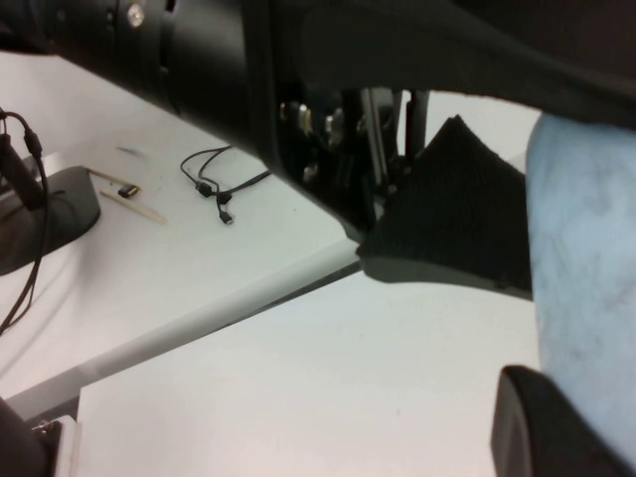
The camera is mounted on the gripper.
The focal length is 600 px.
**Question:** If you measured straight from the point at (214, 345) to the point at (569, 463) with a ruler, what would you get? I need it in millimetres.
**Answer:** 452

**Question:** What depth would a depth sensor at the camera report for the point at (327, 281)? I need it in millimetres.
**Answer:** 576

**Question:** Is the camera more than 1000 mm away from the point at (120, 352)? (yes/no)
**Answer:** No

